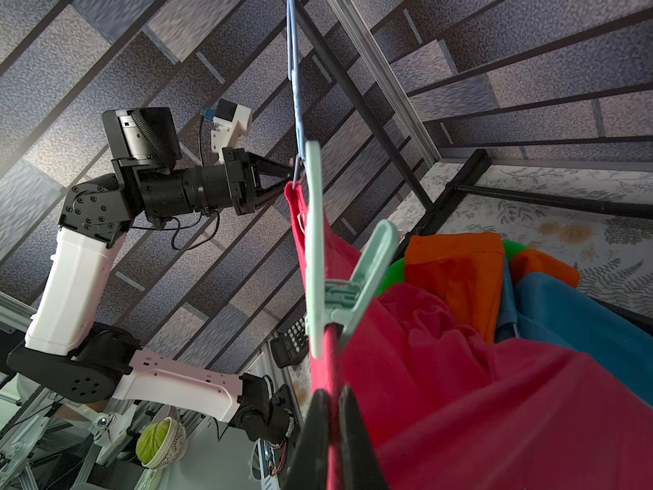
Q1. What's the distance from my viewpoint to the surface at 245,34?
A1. 64.5 centimeters

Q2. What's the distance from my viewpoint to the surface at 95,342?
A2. 42.1 centimeters

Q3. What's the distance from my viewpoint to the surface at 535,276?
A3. 33.2 centimeters

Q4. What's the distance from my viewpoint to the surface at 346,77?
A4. 50.6 centimeters

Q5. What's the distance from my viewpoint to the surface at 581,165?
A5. 51.4 centimeters

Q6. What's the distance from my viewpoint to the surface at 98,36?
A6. 55.4 centimeters

